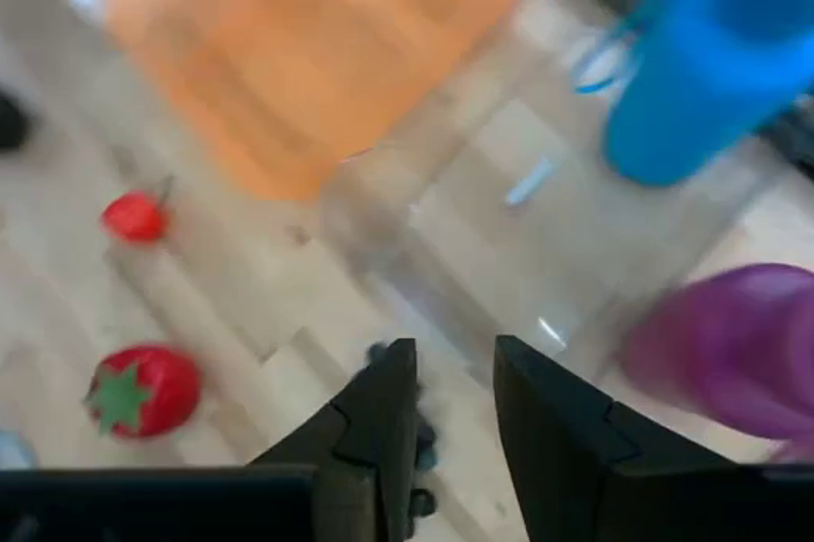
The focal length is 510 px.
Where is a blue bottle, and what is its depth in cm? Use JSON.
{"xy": [709, 71], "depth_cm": 21.5}
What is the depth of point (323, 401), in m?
0.36
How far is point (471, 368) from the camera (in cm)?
34.7
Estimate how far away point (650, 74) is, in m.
0.25
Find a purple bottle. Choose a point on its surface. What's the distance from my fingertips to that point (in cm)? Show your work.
Where the fingertips would meet: pixel (466, 365), depth ≈ 10.9 cm
Purple bottle: pixel (772, 353), depth ≈ 17.0 cm
Ahead = object depth - fingertip depth = 17.0 - 10.9 = 6.1 cm
Right of the fingertips ≈ 10.9 cm
Down from the fingertips ≈ 0.7 cm
Total distance = √(ahead² + right² + down²) = √(6.1² + 10.9² + 0.7²) = 12.5 cm
